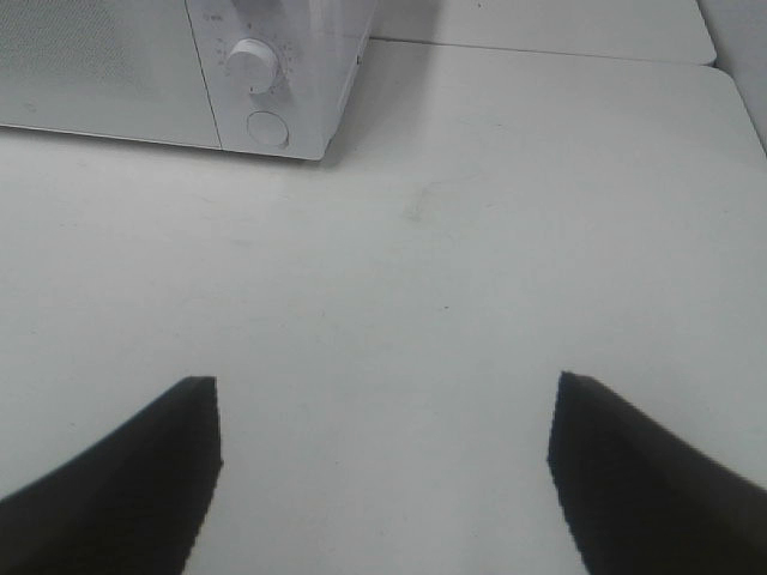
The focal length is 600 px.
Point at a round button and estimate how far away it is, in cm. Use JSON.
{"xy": [252, 62], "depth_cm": 44.5}
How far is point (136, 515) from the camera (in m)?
0.084
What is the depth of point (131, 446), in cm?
8.9
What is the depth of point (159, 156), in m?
0.558
